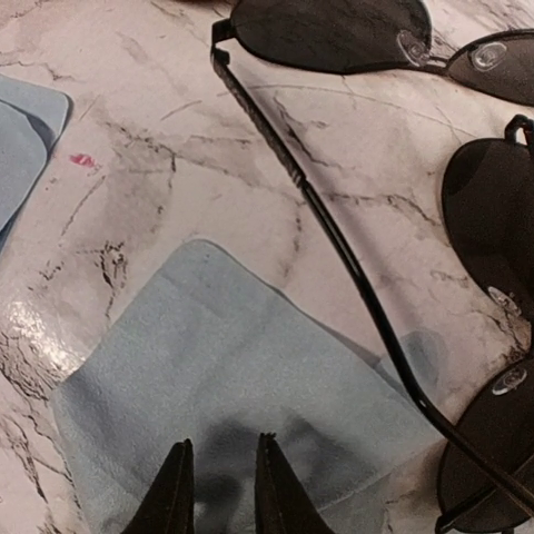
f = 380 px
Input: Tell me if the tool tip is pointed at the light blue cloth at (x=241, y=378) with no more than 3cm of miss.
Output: yes
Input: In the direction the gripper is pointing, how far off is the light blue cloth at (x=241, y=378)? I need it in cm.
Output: 1.8
